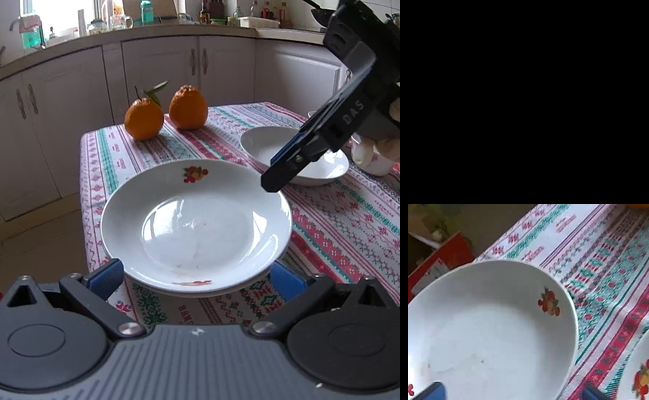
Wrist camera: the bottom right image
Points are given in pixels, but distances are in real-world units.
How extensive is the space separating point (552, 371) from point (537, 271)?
8.9 cm

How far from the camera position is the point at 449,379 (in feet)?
0.767

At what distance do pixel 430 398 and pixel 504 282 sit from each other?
0.168 meters

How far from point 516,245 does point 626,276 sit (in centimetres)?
14.3

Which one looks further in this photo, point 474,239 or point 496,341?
point 474,239

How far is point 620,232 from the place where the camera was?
30.2 cm

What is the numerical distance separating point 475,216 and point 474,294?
1.359m

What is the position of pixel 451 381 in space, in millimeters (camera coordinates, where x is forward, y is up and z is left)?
(232, -72, 70)

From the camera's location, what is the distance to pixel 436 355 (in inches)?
9.97

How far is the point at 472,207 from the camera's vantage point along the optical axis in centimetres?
159.8

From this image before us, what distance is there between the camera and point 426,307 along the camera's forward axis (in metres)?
0.269

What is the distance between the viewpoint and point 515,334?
251mm

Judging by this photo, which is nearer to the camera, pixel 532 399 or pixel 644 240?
pixel 532 399

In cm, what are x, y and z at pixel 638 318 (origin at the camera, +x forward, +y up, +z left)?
(22.6, -1.3, -9.7)

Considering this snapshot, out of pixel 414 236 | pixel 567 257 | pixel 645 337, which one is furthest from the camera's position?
pixel 414 236

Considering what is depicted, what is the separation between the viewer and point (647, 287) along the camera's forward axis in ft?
0.805

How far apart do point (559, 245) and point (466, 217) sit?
4.455 ft

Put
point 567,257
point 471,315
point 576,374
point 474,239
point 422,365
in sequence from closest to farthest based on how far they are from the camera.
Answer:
point 576,374 → point 422,365 → point 471,315 → point 567,257 → point 474,239

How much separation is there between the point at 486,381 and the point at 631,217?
0.844ft

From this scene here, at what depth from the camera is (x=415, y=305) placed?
264mm

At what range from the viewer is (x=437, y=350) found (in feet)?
0.841

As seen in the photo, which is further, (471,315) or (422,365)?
(471,315)

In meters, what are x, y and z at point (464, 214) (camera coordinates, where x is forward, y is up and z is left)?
(1.566, 0.537, 0.386)
